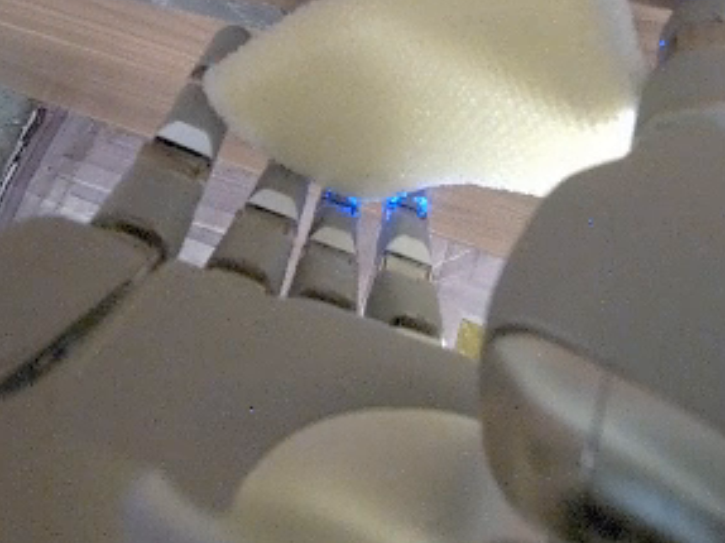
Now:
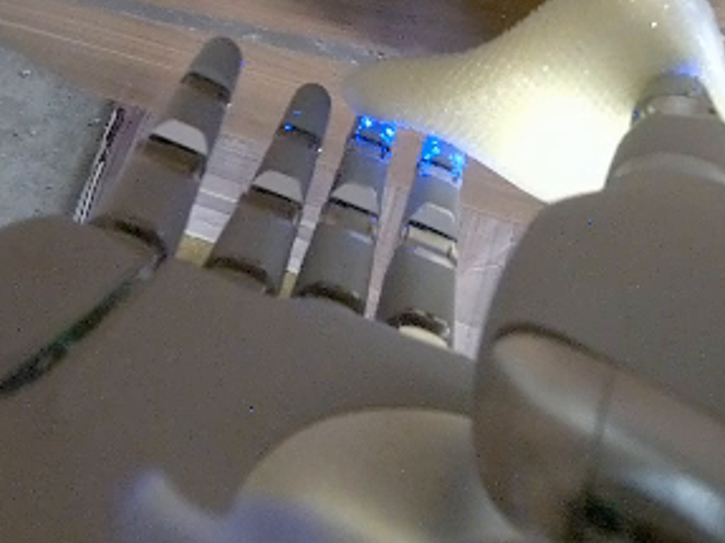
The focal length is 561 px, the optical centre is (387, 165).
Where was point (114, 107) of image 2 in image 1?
[35, 106]
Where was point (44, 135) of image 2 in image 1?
out of view
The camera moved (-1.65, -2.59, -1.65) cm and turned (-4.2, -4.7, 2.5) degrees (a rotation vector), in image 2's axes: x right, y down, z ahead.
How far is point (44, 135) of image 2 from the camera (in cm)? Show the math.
Same point in image 1: out of view, so can't triangulate
Depth by eye ≈ 59.1 cm
